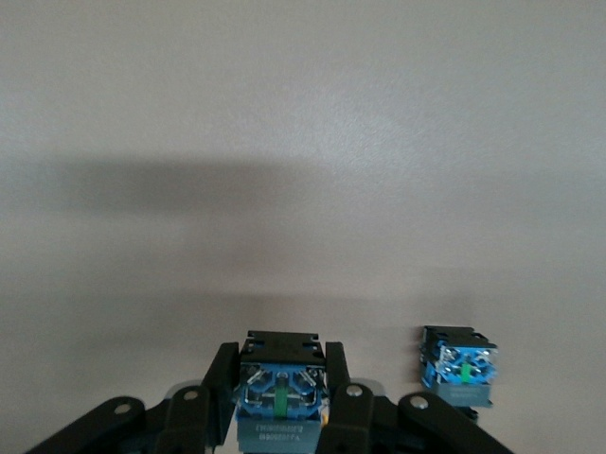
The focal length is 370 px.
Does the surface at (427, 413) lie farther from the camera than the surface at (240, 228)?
no

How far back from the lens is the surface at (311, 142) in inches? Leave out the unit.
8.1

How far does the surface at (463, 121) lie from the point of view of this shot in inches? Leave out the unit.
8.3

